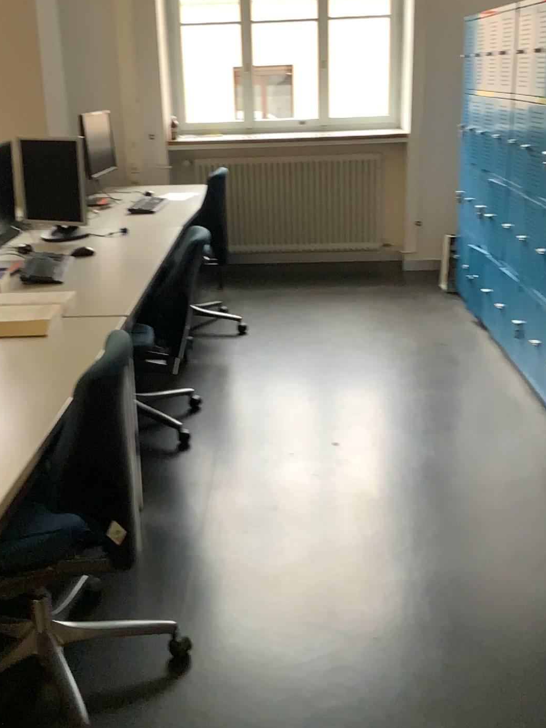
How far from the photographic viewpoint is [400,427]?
3584 millimetres

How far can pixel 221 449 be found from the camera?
133 inches

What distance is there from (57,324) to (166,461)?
36.0 inches

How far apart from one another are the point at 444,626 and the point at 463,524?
55 cm

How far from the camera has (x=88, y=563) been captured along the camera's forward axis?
2.08m

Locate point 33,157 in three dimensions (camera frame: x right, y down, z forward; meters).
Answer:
(-1.13, -0.97, 3.84)

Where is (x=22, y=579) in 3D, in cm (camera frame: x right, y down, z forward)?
(-60, 51, 202)

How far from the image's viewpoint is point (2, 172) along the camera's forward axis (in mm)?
3830

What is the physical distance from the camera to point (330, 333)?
4830 millimetres

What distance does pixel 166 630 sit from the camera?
229 centimetres

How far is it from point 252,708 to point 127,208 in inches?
130

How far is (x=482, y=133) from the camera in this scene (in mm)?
4182

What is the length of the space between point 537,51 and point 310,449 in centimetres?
184

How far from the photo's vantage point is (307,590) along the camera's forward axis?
8.22ft

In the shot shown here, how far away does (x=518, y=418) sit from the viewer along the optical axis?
144 inches

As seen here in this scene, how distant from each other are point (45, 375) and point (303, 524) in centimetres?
110

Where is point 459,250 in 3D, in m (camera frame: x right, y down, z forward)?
(1.07, -0.65, 4.79)
